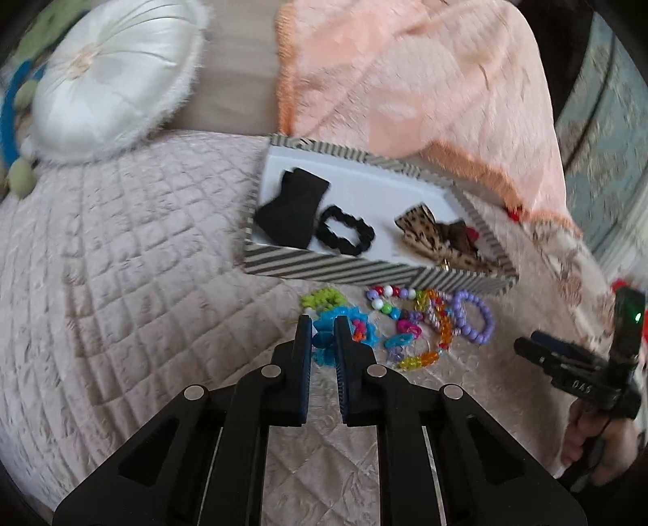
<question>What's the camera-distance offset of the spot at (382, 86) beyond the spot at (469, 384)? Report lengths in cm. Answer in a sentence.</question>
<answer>Compared with the spot at (469, 384), the spot at (382, 86) is farther from the lens by 18.3 centimetres.</answer>
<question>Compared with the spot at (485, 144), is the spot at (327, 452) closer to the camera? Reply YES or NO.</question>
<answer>YES</answer>
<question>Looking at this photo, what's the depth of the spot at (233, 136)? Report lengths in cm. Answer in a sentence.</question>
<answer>The spot at (233, 136) lies at roughly 39.9 centimetres from the camera.</answer>
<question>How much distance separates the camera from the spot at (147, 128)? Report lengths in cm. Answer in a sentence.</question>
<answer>In camera coordinates, the spot at (147, 128) has a depth of 26.7 centimetres.</answer>
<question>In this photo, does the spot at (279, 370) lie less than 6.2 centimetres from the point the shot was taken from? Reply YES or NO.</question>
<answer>NO</answer>
